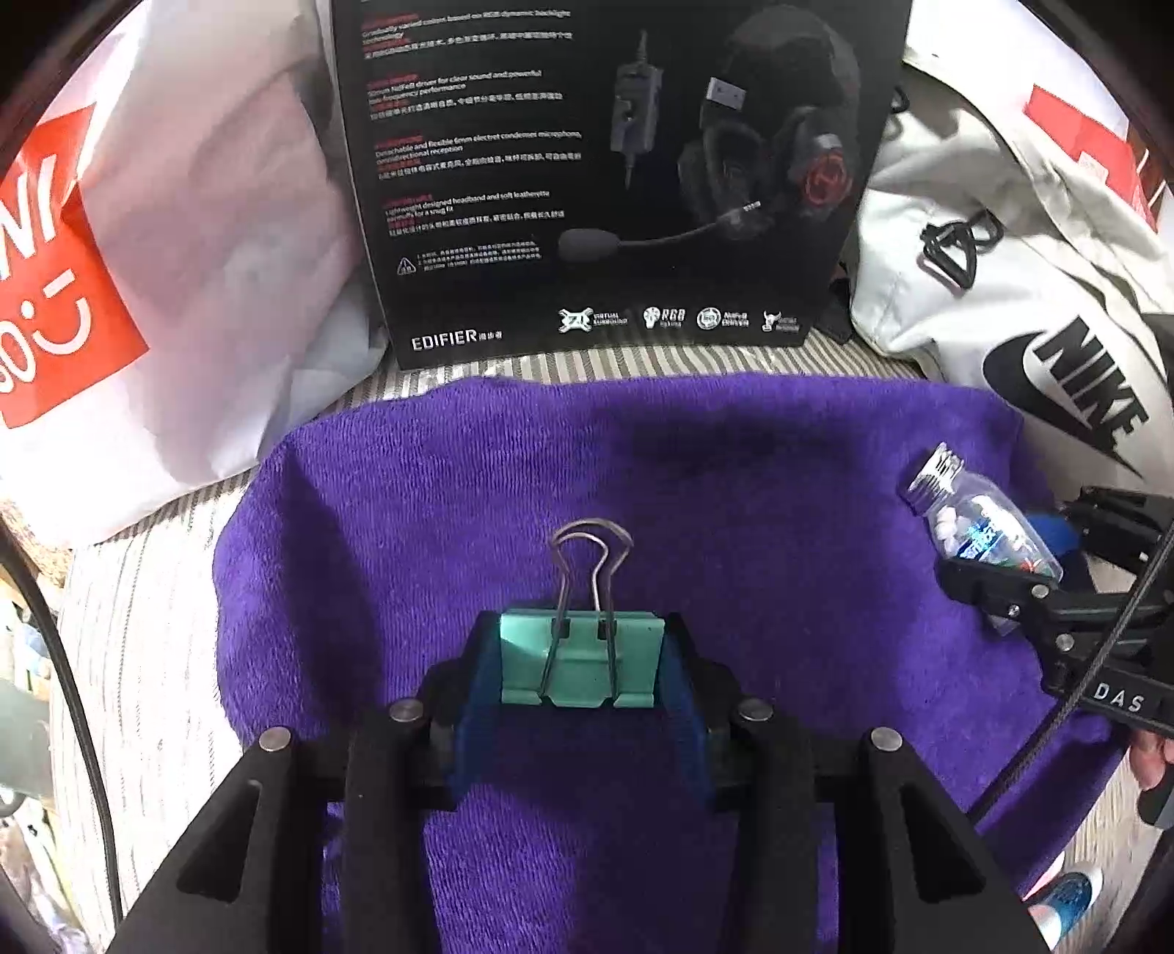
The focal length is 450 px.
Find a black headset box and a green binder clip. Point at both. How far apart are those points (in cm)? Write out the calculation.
Black headset box: pixel (572, 173), depth ≈ 12.5 cm
Green binder clip: pixel (569, 657), depth ≈ 10.8 cm
Difference in the image plane ≈ 15.3 cm
Depth difference = 12.5 - 10.8 = 1.7 cm
Total distance = √(difference in the image plane² + depth difference²) = √(15.3² + 1.7²) = 15.4 cm
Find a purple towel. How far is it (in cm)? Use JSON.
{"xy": [389, 521], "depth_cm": 13.1}
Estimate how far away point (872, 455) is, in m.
0.159
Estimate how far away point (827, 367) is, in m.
0.210
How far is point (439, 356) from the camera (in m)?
0.183
